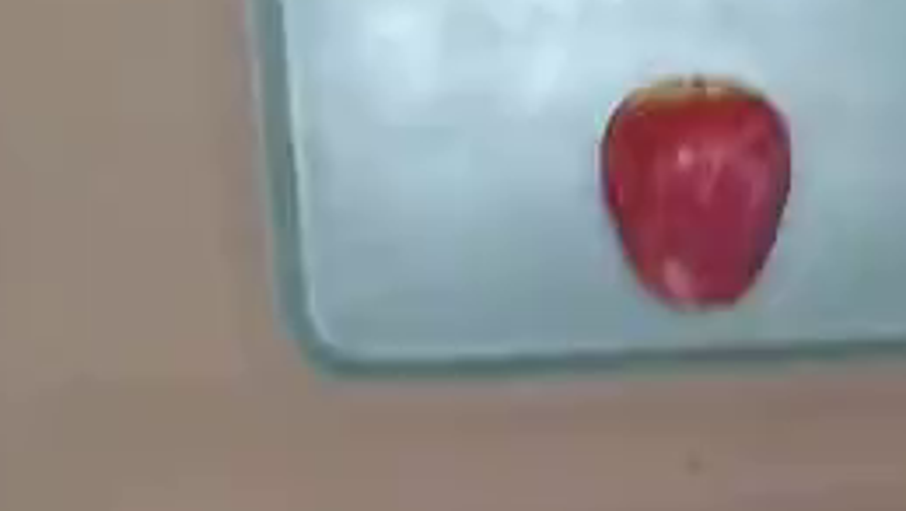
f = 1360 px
**If a crop mistakenly cut the red apple out of the photo, which half was removed, left or right?**
right

**With columns numbered from the left edge, is the column shift that would bring the red apple to the centre negative or positive?**
negative

